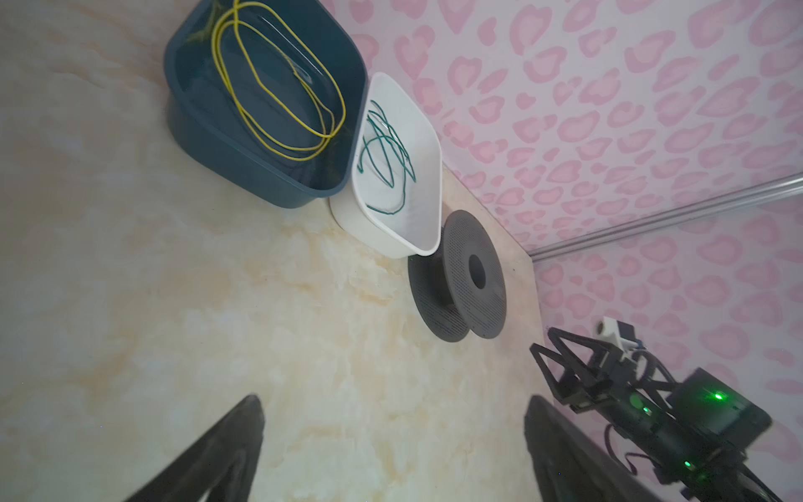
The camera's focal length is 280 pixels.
How big is the gap between the gripper tips and the dark blue bin at (210, 131)?
(a) 21.5cm
(b) 12.4cm
a
Relative to where the hand is now, is the white bin at (416, 229) left or right?
(a) right
(b) left
a
How far does the hand have to reach forward to get level with the dark grey perforated spool at (456, 279)?
(a) 45.5cm
(b) 28.0cm
b
Advance the TCP 20cm along its approach direction: would it remain short of the white bin at (416, 229)?
(a) Yes
(b) No
a
If I wanted my jaws lined up with the dark grey perforated spool at (456, 279), how far would I slide sideways?
(a) right by 9.7cm
(b) left by 9.7cm
a
